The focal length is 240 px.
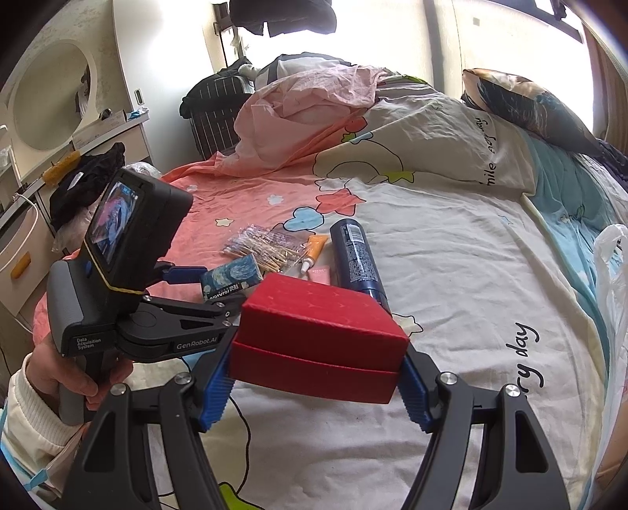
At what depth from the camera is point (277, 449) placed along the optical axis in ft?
0.444

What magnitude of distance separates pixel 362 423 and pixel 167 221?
179 millimetres

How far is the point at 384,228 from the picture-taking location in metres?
0.305

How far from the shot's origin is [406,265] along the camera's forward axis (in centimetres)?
25.2

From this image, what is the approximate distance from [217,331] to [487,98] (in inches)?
25.49

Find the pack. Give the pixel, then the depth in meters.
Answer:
(232,281), 0.232 meters

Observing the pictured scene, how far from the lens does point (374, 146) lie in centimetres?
40.2

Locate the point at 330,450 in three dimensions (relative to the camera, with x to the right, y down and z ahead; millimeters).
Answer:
(11, 125, 131)

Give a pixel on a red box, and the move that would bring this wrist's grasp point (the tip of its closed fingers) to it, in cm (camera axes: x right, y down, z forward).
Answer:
(318, 326), offset (0.0, -1.5, -4.1)

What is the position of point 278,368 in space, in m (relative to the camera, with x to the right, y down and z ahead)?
(-0.015, 0.040, 0.090)

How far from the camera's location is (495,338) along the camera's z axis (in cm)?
16.5

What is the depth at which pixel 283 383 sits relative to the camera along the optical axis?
0.301 ft

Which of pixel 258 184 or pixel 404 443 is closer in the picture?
pixel 404 443

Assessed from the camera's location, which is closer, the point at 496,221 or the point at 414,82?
the point at 496,221

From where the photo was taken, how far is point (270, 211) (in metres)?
0.381

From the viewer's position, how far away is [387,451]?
124 millimetres

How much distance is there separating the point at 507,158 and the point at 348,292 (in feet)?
1.496

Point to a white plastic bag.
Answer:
(612,275)

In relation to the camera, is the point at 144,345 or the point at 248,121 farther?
the point at 248,121

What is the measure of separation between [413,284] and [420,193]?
0.208 metres
